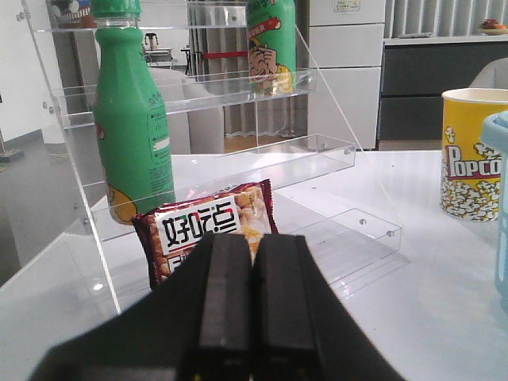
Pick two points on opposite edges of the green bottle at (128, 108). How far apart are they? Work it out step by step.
Physical size ≈ 6.2 cm
Edges: (94, 114), (164, 103)
Size in pixels = √((164 − 94)² + (114 − 103)²) = 71 px
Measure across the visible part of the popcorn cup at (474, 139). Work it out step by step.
Physical size ≈ 19.6 cm
Edges: (473, 220), (475, 88)
Size in pixels = √((475 − 473)² + (220 − 88)²) = 132 px
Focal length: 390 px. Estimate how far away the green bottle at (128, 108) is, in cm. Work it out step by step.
Distance from the camera = focal length × physical size ÷ size in pixels = 390 × 6.2 ÷ 71 = 34.1 cm
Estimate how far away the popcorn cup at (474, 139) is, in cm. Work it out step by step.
Distance from the camera = focal length × physical size ÷ size in pixels = 390 × 19.6 ÷ 132 = 57.9 cm
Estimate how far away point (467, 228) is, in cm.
54.9
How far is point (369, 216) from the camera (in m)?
0.59
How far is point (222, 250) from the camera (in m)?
0.10
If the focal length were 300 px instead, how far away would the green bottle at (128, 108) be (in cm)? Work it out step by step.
Distance from the camera = focal length × physical size ÷ size in pixels = 300 × 6.2 ÷ 71 = 26.2 cm
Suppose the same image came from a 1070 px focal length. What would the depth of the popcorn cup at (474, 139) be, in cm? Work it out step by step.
Distance from the camera = focal length × physical size ÷ size in pixels = 1070 × 19.6 ÷ 132 = 158.9 cm
